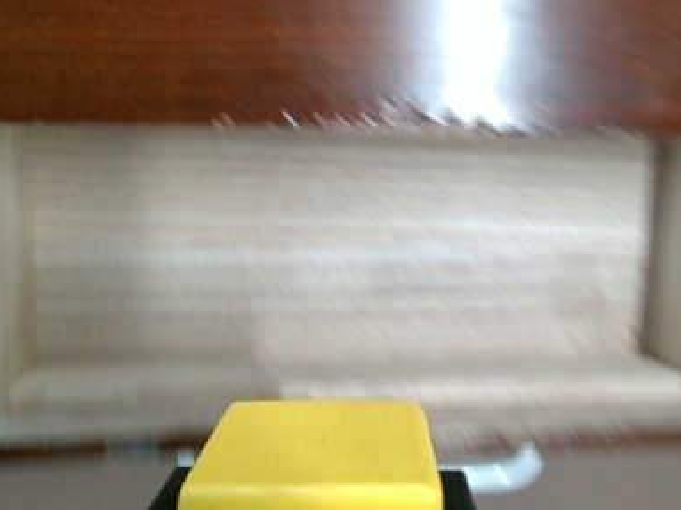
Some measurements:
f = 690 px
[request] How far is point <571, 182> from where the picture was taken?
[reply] 33.0 centimetres
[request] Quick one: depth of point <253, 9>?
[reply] 22.7 centimetres
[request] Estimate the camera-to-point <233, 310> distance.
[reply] 32.3 centimetres
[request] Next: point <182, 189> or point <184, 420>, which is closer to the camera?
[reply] point <184, 420>
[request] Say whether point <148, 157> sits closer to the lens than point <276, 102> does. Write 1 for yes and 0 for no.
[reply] 0
